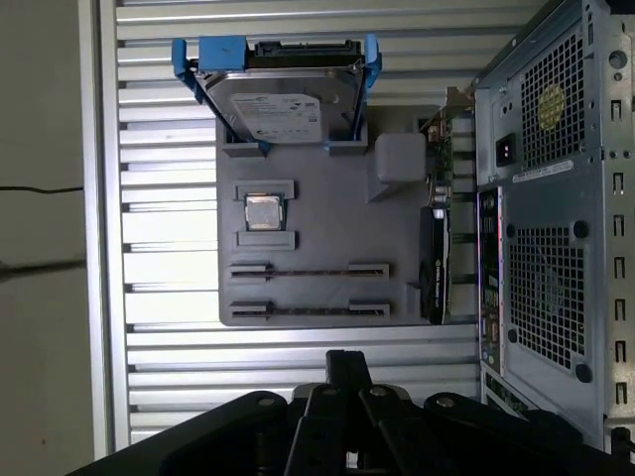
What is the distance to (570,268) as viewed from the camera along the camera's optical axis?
23.2 cm

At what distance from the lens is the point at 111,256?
0.379 meters

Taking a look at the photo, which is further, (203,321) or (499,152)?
(203,321)

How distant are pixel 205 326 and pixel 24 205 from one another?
44.63 inches

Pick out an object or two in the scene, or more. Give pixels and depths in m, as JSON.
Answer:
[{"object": "drive", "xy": [279, 104], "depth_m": 0.266}, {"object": "slatted tabletop", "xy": [160, 347], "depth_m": 0.381}, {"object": "card", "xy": [434, 269], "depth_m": 0.297}, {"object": "chip", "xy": [263, 210], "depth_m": 0.361}]

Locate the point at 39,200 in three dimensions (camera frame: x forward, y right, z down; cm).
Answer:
(117.4, -84.4, -12.5)

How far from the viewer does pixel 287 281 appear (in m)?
0.369

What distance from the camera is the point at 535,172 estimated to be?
0.866ft

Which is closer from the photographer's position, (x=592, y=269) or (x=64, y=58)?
(x=592, y=269)

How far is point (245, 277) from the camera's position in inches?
14.00

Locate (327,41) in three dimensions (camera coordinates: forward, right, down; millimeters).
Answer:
(373, 9, -193)

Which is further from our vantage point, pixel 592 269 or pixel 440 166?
pixel 440 166

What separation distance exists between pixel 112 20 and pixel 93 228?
0.666ft

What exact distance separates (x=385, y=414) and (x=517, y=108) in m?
0.302

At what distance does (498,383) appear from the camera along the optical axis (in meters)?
0.330

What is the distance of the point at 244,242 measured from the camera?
36.3 cm

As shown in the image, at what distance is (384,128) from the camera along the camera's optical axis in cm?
36.7

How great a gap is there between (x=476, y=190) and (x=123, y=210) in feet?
1.120
